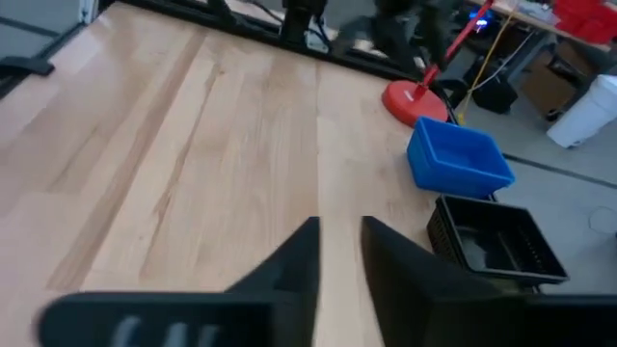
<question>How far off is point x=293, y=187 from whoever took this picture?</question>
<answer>439 mm.</answer>
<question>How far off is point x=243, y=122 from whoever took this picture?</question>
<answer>492 mm.</answer>
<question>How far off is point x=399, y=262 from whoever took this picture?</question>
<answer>73 mm.</answer>
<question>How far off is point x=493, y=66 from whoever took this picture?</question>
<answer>3029 mm.</answer>
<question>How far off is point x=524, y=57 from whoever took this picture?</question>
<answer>2789 mm.</answer>
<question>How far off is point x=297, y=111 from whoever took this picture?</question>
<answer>553 mm.</answer>
